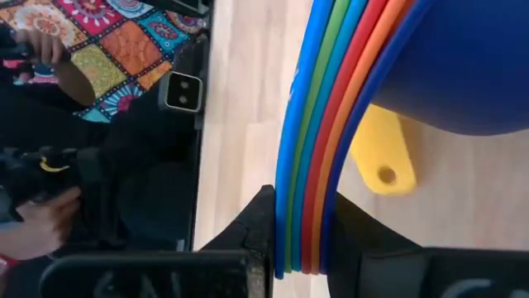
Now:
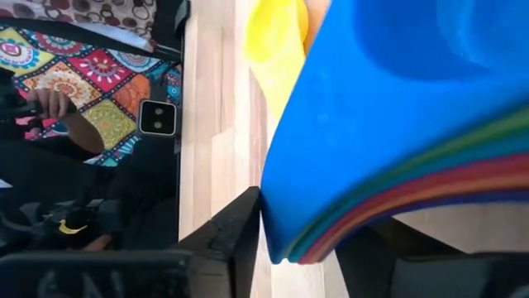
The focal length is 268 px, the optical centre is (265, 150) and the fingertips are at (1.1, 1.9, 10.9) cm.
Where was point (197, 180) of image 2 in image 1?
[224, 165]
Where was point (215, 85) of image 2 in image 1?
[255, 70]
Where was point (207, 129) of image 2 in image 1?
[241, 113]
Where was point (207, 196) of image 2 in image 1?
[235, 185]
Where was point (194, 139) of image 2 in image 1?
[222, 120]
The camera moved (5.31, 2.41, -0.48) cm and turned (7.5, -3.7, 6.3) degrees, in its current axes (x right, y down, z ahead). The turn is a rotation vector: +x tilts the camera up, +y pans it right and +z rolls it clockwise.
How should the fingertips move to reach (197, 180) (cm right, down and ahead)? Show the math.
In image 1: (224, 165)
Lens distortion: small
With the camera's turn undone = (224, 165) rotated by (-7.5, 3.7, -6.3) degrees = (245, 204)
Disparity in x = 245 - 197 = 48 px
Pixels from centre = 245 - 265 = -20 px
Depth = (focal length × move right - pixels from centre × move ahead) / disparity = (268 × 5.31 - (-20) × (-0.48)) / 48 = (1423.08 - 9.6) / 48 = 1413.48 / 48 = 29.4 cm
Right of the camera = (x - centre x) × depth / focal length = (197 - 265) × 29.4 / 268 = -7.5 cm
Down from the camera = (y - centre y) × depth / focal length = (180 - 150) × 29.4 / 268 = 3.3 cm
From the fingertips = (right, down, depth) - fingertips = (-7.5, 3.3, 29.4) - (1.1, 1.9, 10.9) = (-8.6, 1.4, 18.5) cm
Between the fingers? no
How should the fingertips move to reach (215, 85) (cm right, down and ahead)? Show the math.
In image 1: (255, 70)
Lens distortion: small
With the camera's turn undone = (255, 70) rotated by (-7.5, 3.7, -6.3) degrees = (266, 108)
Disparity in x = 266 - 215 = 51 px
Pixels from centre = 266 - 265 = 1 px
Depth = (focal length × move right - pixels from centre × move ahead) / disparity = (268 × 5.31 - 1 × (-0.48)) / 51 = (1423.08 - (-0.48)) / 51 = 1423.56 / 51 = 27.9 cm
Right of the camera = (x - centre x) × depth / focal length = (215 - 265) × 27.9 / 268 = -5.2 cm
Down from the camera = (y - centre y) × depth / focal length = (85 - 150) × 27.9 / 268 = -6.8 cm
From the fingertips = (right, down, depth) - fingertips = (-5.2, -6.8, 27.9) - (1.1, 1.9, 10.9) = (-6.3, -8.7, 17.0) cm
Between the fingers? no
